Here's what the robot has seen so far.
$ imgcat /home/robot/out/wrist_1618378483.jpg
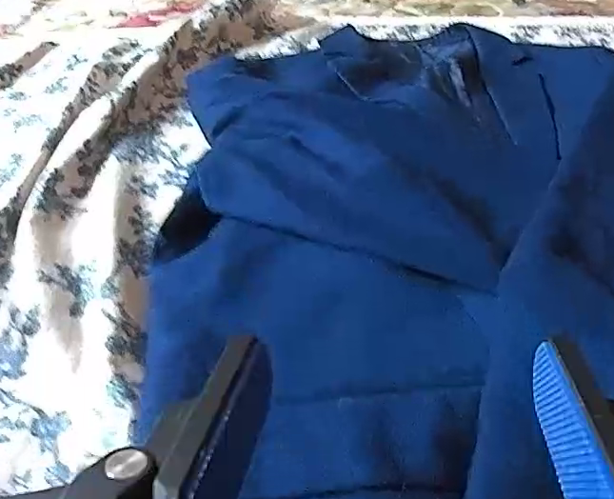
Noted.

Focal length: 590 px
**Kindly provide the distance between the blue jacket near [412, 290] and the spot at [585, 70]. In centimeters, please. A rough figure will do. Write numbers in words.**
Forty centimetres.

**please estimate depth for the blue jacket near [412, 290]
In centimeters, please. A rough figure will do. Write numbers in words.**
Twenty-five centimetres.

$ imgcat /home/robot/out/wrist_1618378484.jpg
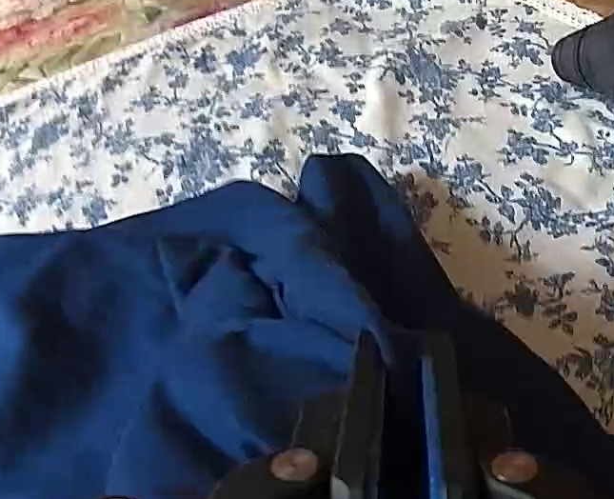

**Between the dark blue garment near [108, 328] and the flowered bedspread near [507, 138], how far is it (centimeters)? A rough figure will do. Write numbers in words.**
Thirty-three centimetres.

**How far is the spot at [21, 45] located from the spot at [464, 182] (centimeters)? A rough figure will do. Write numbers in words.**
Seventy-six centimetres.

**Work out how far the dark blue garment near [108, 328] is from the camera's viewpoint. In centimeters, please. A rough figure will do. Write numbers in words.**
Twenty-eight centimetres.

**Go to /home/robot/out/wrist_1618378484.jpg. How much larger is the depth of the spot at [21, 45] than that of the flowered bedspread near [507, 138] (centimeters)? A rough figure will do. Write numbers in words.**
Thirty-eight centimetres.

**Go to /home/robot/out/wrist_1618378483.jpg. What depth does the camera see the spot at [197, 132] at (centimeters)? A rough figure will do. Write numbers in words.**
Forty-three centimetres.

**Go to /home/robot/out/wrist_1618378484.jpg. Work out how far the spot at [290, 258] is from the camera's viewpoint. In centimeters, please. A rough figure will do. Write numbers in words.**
Twenty-eight centimetres.

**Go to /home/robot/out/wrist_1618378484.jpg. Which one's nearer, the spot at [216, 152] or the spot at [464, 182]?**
The spot at [464, 182].

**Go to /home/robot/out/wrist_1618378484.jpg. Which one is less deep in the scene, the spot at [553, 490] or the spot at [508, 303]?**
The spot at [553, 490].

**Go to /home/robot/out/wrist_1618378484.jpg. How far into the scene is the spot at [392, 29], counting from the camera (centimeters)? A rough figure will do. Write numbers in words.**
Sixty-one centimetres.

